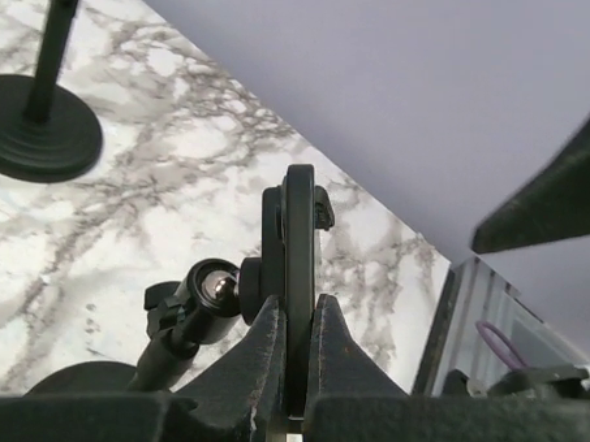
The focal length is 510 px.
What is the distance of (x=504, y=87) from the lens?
0.57 metres

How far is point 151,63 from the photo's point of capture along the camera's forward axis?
1.967 feet

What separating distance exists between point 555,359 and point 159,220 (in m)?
0.54

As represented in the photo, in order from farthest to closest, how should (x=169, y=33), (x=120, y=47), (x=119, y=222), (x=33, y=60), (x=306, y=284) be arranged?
(x=169, y=33), (x=120, y=47), (x=33, y=60), (x=119, y=222), (x=306, y=284)

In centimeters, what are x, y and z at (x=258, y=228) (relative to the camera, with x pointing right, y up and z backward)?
(-3.7, -0.8, -52.4)

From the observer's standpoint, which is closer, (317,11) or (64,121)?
(64,121)

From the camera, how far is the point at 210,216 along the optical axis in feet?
1.65

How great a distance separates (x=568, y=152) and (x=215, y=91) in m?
0.50

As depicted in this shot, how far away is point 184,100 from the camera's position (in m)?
0.59

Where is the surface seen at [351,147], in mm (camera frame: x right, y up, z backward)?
(75, 97, -680)

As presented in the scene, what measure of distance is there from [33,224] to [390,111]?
1.372 ft

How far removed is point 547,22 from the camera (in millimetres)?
518

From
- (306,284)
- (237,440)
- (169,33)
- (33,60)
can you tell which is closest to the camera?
(237,440)

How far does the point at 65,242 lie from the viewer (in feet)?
1.33

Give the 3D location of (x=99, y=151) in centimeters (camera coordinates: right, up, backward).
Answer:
(-17.3, 6.1, -46.6)

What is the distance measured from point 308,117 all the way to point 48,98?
1.108ft

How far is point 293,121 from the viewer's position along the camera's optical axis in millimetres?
695

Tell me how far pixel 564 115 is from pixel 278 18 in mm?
356

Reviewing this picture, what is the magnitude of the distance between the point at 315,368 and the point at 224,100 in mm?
571

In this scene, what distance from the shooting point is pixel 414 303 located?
0.58 metres

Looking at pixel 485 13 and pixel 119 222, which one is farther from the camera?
pixel 485 13

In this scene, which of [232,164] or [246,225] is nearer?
[246,225]

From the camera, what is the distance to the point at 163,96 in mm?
573
